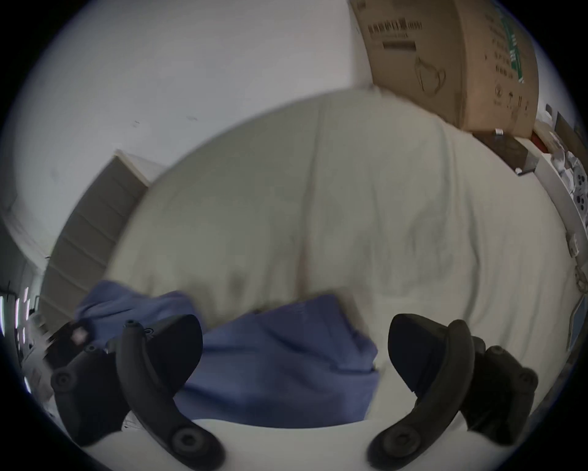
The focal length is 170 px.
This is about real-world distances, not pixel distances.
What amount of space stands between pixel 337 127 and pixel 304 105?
24.0 cm

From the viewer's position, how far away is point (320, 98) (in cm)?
44.9

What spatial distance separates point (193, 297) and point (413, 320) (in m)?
0.25

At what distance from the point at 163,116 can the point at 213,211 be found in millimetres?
876

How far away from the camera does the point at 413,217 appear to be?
165mm

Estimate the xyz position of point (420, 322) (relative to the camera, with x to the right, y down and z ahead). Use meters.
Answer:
(0.061, 0.042, 0.062)

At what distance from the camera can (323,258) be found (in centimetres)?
17.9

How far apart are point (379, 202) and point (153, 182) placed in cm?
99.4

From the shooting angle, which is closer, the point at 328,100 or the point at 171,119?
the point at 328,100

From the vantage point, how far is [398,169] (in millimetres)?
205

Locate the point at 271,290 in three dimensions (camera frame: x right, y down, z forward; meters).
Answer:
(-0.024, 0.059, 0.180)

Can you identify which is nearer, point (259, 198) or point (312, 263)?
point (312, 263)

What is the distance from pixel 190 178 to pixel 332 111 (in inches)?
17.42

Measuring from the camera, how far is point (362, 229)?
18.1 centimetres

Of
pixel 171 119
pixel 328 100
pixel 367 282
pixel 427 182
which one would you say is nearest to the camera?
pixel 367 282

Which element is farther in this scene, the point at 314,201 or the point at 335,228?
the point at 314,201

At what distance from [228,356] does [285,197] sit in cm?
21.3

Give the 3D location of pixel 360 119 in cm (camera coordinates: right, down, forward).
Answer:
(14.5, -25.3, 30.6)

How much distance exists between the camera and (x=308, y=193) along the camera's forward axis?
236 millimetres

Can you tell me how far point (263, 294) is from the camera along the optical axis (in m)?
0.18

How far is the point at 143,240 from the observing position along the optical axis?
0.38 m

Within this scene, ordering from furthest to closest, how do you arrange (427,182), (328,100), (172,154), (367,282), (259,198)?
(172,154), (328,100), (259,198), (427,182), (367,282)

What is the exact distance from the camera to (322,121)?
345mm
